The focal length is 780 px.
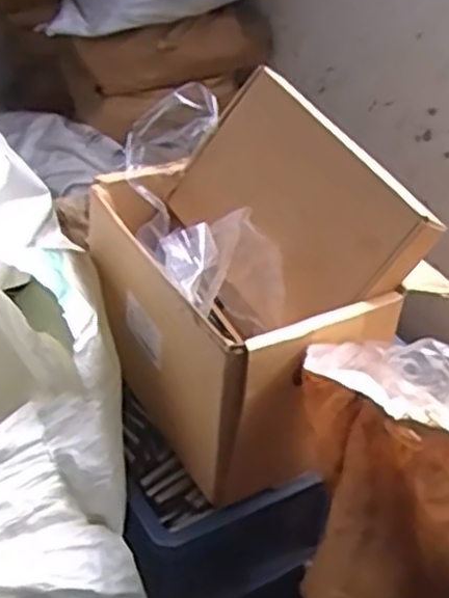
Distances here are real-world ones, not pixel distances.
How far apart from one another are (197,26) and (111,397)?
2.777ft

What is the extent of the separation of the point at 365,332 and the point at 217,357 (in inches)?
5.75

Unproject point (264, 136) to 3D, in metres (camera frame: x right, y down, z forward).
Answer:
(0.042, -0.169, 0.801)

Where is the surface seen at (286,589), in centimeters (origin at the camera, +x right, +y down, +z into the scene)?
(6.9, 32.3, 87.0)

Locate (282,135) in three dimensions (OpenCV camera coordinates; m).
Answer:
(0.059, -0.166, 0.782)

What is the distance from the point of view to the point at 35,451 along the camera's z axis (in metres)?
0.72

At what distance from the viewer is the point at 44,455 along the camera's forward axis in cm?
72.3

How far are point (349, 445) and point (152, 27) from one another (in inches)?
36.34

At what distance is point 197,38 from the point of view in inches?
54.83

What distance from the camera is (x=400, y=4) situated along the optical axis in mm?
1238

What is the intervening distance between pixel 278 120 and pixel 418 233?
0.671ft

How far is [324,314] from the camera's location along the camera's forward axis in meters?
0.67

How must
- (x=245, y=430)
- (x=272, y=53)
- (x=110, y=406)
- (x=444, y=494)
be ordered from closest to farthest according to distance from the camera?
(x=444, y=494) < (x=245, y=430) < (x=110, y=406) < (x=272, y=53)

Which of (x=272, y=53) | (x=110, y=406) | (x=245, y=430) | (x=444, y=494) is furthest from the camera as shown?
(x=272, y=53)

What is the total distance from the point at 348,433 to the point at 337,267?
0.15 m

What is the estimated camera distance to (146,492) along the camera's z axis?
0.76 metres

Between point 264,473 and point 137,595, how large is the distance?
0.16 m

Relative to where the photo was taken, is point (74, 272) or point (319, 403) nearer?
point (319, 403)

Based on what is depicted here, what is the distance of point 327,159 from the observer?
2.390 feet

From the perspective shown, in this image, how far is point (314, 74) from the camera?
139.9 cm

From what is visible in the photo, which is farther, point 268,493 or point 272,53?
point 272,53

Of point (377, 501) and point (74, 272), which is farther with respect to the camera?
point (74, 272)

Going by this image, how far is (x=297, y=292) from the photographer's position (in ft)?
2.33
